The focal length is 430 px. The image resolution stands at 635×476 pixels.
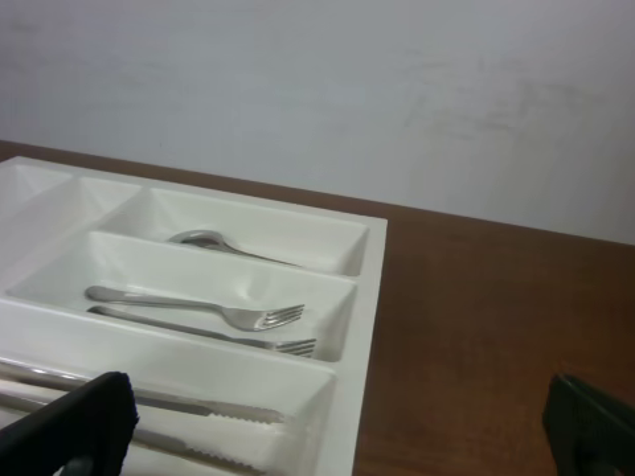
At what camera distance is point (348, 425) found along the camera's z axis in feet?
0.773

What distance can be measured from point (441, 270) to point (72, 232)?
0.401 metres

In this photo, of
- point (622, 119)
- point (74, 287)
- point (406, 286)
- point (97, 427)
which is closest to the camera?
point (97, 427)

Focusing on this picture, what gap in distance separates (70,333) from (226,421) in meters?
0.122

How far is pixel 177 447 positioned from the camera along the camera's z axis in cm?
26.1

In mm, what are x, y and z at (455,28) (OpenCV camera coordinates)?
(168, -255, 511)

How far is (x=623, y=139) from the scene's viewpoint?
530mm

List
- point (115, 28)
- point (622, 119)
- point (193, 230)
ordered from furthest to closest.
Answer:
point (115, 28)
point (622, 119)
point (193, 230)

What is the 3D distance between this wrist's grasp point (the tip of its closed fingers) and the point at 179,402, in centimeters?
22.8

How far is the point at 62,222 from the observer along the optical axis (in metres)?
0.460

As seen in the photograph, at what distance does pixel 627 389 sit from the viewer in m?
0.341

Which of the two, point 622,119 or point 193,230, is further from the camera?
point 622,119

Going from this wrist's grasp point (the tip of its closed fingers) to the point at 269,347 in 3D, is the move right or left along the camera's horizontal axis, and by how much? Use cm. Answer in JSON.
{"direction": "left", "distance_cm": 4.1}

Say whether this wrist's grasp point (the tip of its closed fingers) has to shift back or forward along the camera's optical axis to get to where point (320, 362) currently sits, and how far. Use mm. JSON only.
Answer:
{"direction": "forward", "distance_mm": 179}

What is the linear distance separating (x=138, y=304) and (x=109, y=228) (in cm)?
9.1

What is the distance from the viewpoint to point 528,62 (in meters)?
0.513

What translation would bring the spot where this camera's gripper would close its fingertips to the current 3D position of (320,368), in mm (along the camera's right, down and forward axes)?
(-1, 48, 176)

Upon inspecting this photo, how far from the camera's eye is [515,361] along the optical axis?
0.357 m

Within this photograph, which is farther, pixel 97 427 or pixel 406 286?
pixel 406 286

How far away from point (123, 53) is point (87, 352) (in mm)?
465

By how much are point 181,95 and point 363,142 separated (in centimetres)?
26.5

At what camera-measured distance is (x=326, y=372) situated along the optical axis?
0.884ft

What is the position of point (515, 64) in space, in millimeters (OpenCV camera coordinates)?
(245, -215, 516)

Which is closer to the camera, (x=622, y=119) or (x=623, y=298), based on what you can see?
(x=623, y=298)

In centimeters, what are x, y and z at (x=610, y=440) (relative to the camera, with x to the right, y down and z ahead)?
(5.0, 3.4, 7.0)

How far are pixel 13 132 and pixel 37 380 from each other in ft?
1.818

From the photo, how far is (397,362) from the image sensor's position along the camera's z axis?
13.61 inches
